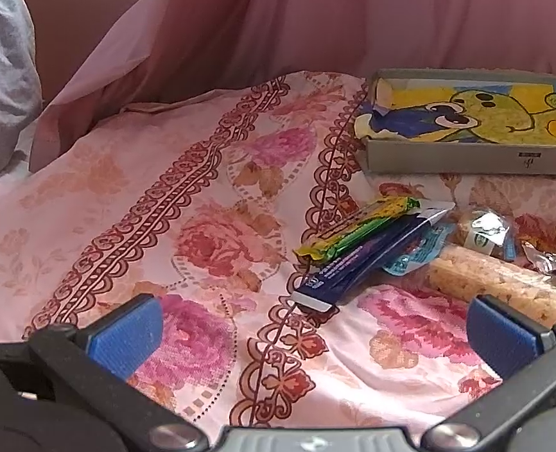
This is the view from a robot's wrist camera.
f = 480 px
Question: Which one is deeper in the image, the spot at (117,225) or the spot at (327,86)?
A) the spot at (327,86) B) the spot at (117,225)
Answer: A

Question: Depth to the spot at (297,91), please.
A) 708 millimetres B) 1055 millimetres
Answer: A

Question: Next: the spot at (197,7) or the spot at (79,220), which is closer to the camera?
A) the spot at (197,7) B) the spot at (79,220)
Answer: B

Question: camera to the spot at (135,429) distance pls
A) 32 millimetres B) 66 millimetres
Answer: B

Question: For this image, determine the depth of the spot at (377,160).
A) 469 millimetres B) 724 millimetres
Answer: A

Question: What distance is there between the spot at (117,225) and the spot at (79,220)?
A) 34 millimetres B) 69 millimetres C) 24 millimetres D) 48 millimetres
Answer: D

